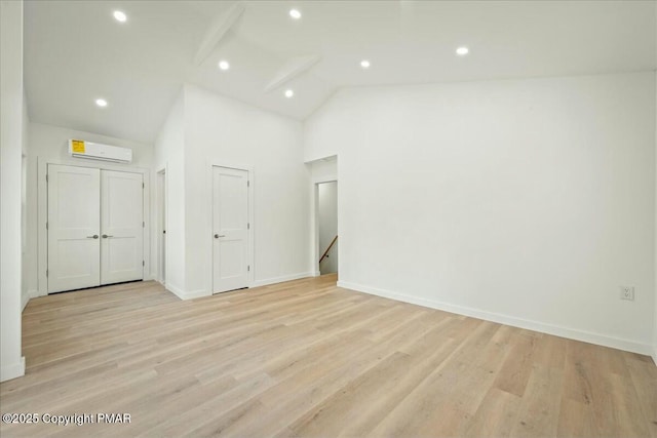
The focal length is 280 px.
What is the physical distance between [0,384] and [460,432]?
10.3 ft

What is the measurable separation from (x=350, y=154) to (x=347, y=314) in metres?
2.66

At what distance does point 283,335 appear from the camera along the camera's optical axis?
111 inches

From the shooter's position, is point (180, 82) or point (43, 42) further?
point (180, 82)

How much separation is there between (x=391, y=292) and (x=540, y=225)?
208 centimetres

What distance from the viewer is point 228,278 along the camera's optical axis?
458 cm

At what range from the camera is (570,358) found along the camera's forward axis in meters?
2.42

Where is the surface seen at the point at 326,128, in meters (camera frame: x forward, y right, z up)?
(5.21, -0.03, 1.70)

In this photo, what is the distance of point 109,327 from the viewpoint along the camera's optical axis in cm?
306

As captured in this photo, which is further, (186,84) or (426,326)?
(186,84)

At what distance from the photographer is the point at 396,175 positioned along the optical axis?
4168 millimetres

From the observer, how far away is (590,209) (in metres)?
2.75

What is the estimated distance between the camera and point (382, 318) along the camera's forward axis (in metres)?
3.34

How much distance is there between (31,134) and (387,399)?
6155mm

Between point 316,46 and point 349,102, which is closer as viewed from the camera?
point 316,46

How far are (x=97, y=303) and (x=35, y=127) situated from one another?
9.75 ft

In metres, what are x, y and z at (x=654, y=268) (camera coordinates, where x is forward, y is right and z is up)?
(2.49, 2.93, -0.44)

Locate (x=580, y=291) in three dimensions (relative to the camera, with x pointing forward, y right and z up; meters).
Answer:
(2.80, 2.55, -0.74)

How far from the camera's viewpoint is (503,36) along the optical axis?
251cm

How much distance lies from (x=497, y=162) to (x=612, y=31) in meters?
1.38

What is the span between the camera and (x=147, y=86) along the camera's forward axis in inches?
161

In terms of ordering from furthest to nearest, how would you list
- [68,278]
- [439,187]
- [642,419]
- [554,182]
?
[68,278] > [439,187] > [554,182] > [642,419]

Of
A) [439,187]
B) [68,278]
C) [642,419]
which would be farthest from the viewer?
[68,278]
